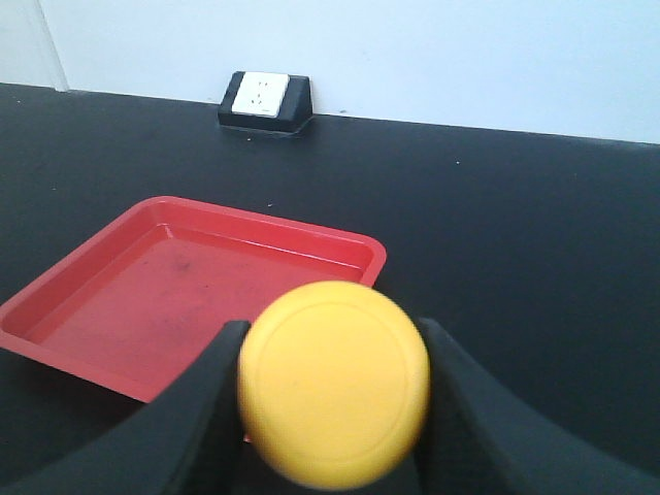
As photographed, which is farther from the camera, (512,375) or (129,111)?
(129,111)

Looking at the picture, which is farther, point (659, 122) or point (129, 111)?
point (129, 111)

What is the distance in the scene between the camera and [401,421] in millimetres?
96

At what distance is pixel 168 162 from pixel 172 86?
0.277 meters

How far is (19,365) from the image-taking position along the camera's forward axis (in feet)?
1.584

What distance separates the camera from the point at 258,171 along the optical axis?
769 mm

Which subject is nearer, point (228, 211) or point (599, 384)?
point (599, 384)

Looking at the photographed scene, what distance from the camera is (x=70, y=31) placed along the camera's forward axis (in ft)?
3.366

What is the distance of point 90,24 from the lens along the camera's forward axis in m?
0.999

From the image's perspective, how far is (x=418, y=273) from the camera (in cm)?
55.8

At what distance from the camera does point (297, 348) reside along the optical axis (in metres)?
0.101

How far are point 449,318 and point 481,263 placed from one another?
9.6cm

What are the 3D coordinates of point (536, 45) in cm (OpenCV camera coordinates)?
(30.1, -26.9, 74.7)

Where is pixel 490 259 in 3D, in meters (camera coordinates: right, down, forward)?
(0.180, 0.032, 0.571)

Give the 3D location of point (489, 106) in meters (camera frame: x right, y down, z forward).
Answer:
(0.256, -0.199, 0.821)

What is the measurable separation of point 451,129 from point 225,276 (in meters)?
0.475

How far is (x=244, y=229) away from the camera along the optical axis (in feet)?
2.007

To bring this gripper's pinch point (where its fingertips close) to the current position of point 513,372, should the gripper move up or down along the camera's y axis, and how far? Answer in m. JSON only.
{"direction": "down", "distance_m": 0.093}

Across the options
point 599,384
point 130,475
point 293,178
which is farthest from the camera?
point 293,178

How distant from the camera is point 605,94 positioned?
75.4 cm

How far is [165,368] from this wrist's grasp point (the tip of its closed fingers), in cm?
38.8

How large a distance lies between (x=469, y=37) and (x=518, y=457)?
796 mm

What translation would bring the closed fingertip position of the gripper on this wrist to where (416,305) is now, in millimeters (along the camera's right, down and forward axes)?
(88, 46, 398)

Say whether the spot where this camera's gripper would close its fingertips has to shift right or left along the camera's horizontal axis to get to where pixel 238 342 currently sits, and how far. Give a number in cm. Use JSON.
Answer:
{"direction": "left", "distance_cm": 1.8}

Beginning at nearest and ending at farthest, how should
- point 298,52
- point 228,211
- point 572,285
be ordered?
point 572,285 → point 228,211 → point 298,52

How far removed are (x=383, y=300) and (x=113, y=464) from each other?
0.061 metres

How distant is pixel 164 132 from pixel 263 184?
0.275m
